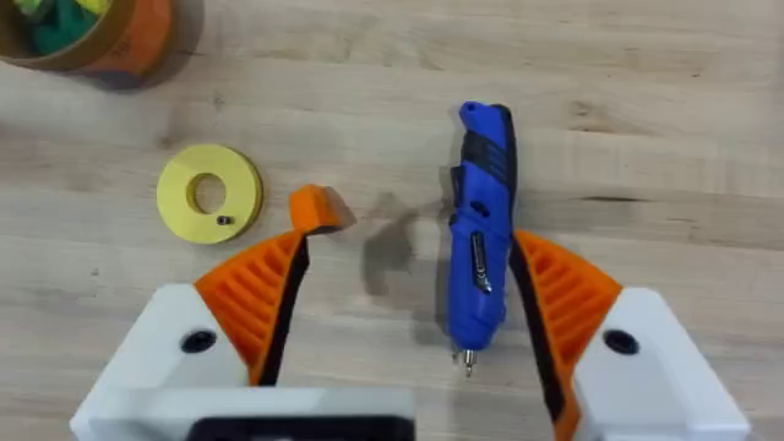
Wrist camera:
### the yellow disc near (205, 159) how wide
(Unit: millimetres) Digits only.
93

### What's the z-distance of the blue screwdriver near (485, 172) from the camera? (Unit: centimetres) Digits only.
36.5

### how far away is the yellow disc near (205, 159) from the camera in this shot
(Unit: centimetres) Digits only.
39.5

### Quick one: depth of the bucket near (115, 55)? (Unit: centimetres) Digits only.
35.0

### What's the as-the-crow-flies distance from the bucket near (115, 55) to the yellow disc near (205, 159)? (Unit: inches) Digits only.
4.0

